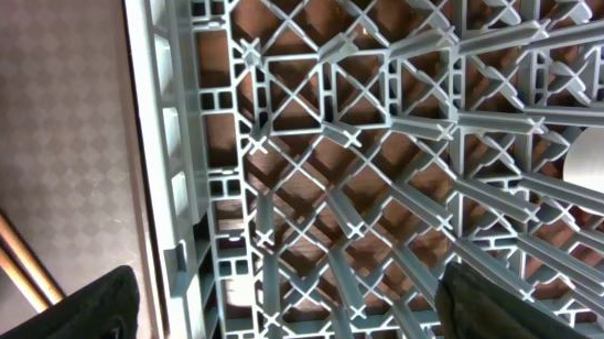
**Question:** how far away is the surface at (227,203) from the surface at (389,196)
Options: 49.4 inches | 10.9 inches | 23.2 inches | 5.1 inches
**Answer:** 5.1 inches

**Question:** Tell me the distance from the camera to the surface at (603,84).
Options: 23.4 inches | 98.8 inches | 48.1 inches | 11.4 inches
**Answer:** 11.4 inches

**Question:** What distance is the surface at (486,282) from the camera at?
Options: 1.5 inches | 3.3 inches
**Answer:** 3.3 inches

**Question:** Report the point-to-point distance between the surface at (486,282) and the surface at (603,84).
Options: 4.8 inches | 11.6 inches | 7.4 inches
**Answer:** 11.6 inches

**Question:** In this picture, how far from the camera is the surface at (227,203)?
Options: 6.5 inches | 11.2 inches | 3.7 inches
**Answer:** 11.2 inches

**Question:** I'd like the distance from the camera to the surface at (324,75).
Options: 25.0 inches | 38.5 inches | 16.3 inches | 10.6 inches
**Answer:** 10.6 inches

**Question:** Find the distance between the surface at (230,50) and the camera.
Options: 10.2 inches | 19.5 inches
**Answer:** 10.2 inches

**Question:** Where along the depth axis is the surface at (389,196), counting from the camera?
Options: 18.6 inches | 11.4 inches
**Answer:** 11.4 inches

